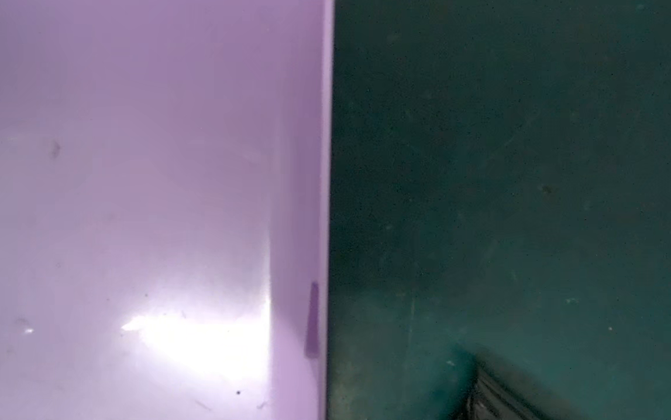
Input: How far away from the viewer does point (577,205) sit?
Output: roughly 5.2 in
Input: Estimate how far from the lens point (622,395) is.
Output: roughly 5.6 in
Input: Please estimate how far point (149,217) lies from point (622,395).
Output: roughly 6.8 in
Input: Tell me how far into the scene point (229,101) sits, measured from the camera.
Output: roughly 4.8 in
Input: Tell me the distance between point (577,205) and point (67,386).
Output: roughly 7.2 in
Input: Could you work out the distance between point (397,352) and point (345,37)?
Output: roughly 3.8 in
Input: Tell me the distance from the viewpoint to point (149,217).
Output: roughly 4.9 in
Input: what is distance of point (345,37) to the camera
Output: roughly 4.8 in
